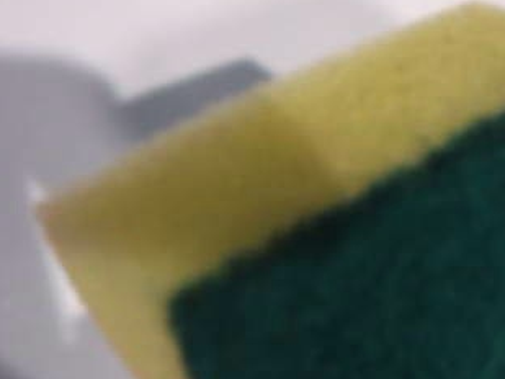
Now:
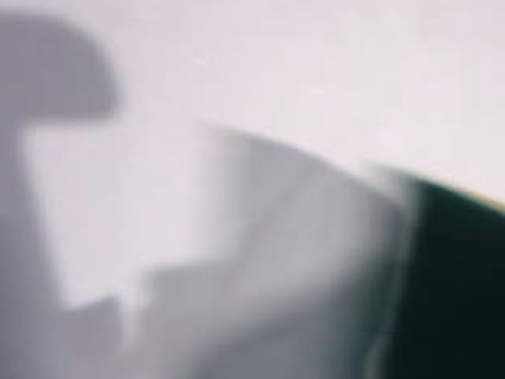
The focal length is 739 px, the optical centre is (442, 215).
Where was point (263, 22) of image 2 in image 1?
out of view
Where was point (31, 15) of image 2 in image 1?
out of view
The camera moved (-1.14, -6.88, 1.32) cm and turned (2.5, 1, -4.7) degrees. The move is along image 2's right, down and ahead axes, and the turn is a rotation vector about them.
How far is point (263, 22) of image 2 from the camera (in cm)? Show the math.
Same point in image 1: out of view, so can't triangulate
Depth by eye ≈ 24.3 cm
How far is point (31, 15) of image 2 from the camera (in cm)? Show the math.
Same point in image 1: out of view, so can't triangulate
Depth by eye ≈ 19.9 cm
